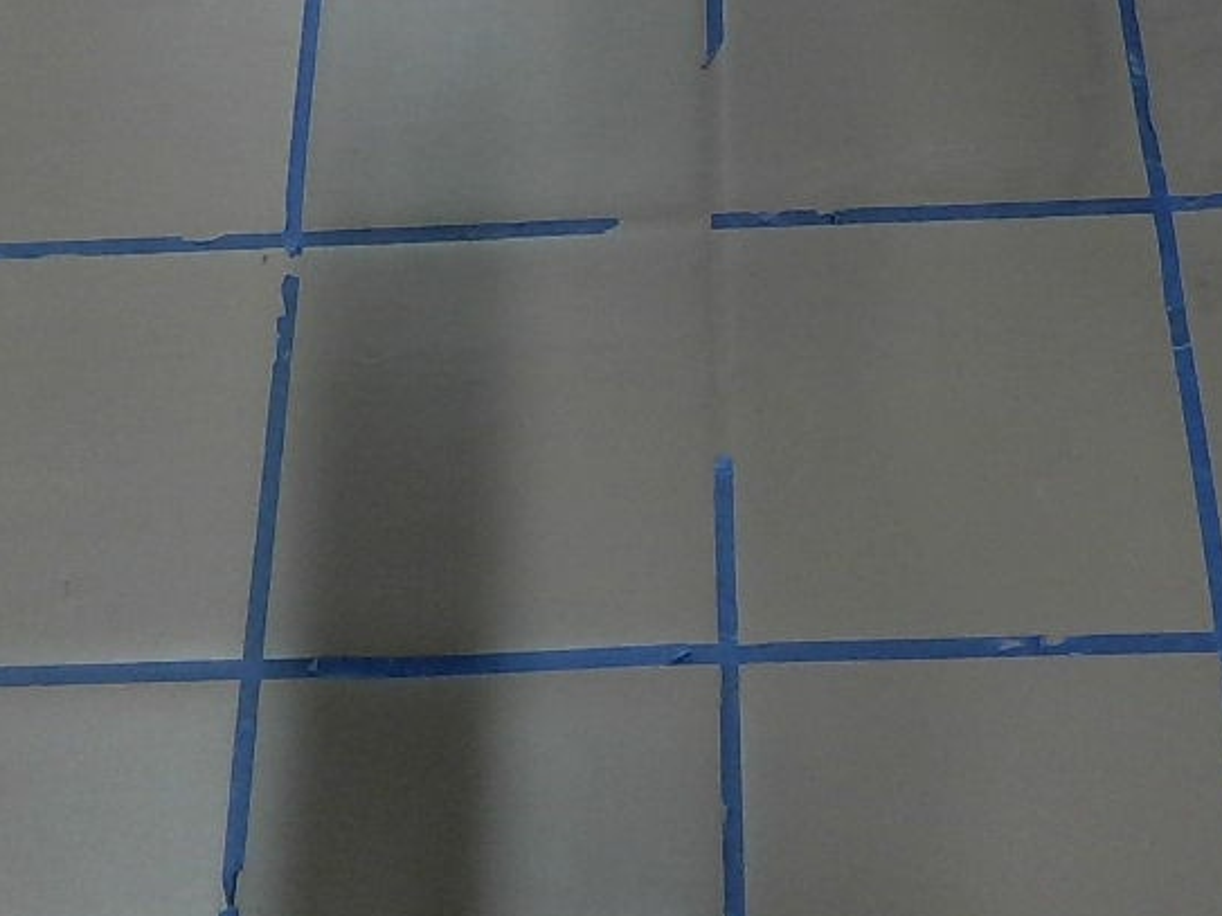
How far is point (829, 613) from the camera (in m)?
0.79
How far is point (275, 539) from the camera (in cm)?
82.8
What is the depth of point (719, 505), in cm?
81.7
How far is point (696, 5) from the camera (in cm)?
94.5
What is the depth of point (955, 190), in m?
0.88
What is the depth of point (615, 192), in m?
0.90
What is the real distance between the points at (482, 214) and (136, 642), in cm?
29.1
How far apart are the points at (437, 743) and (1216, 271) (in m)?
0.48
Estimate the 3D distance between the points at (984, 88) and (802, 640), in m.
0.33
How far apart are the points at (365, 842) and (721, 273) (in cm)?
34.2
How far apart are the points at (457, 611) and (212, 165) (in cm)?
30.4
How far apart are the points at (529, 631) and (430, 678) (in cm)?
5.4
